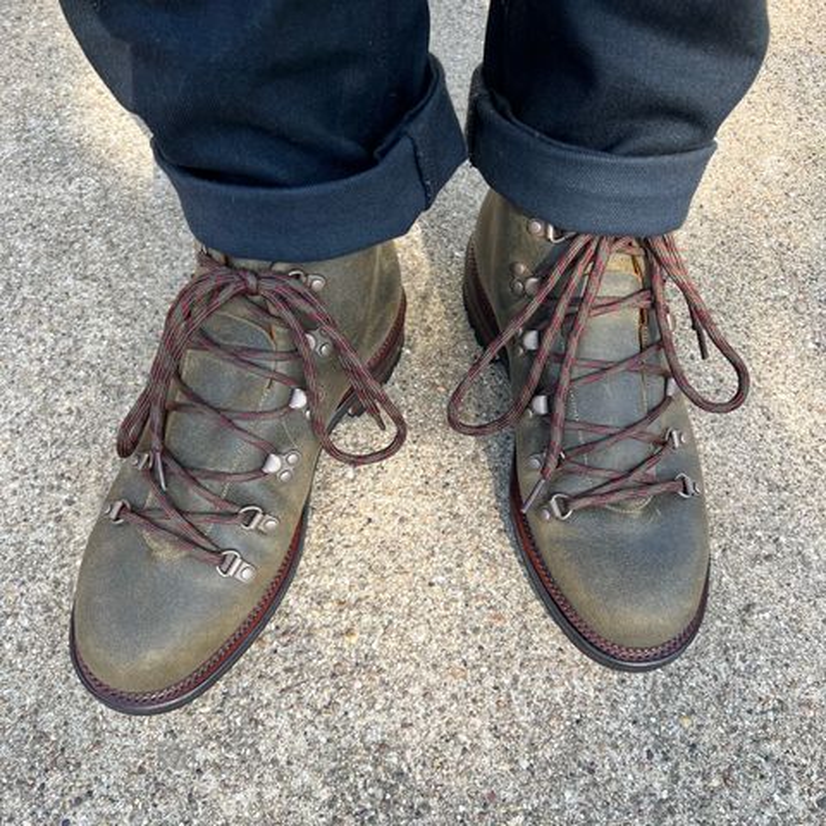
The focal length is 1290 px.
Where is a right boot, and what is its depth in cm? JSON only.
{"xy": [229, 467], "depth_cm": 67.7}
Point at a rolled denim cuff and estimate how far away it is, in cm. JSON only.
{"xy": [332, 200], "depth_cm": 62.3}
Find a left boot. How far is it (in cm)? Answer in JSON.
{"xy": [597, 427], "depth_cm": 68.3}
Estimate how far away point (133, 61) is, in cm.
58.2
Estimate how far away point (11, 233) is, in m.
0.880
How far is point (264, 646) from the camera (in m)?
0.699
